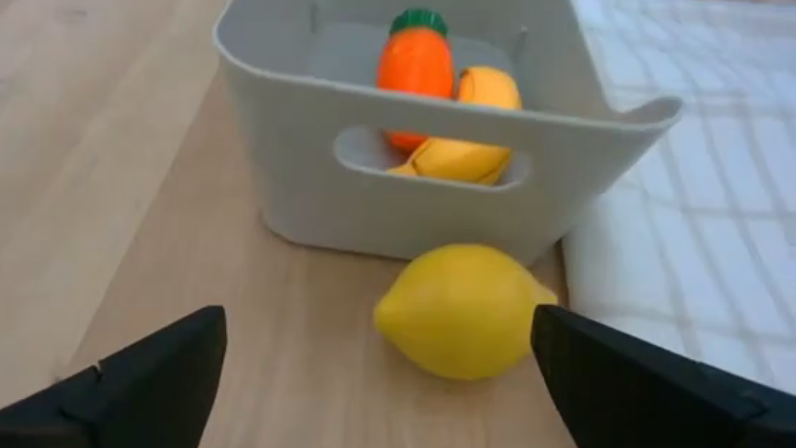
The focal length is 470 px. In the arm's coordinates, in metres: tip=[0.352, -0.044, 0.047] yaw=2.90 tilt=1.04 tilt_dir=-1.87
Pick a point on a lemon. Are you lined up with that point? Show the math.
Lemon: at (463, 296)
Where the gripper would land, going straight down: (357, 410)
Gap right in the picture: about 0.025 m
Gap up in the picture: about 0.019 m
Picture right, in the arm's axes = (cos(yaw), sin(yaw)) = (cos(2.90), sin(2.90)) = (-0.971, 0.239)
Picture up, in the arm's axes = (-sin(yaw), cos(yaw)) = (-0.239, -0.971)
Move = gap right * picture right + gap up * picture up = 0.025 * (-0.971, 0.239) + 0.019 * (-0.239, -0.971) = (-0.029, -0.012) m
Target = tip + move = (0.352, -0.044) + (-0.029, -0.012) = (0.323, -0.056) m
Length of the move = sqrt((-0.029)^2 + (-0.012)^2) = 0.031 m
Lined up (within 0.02 m)? 0.031 >= 0.02, so no
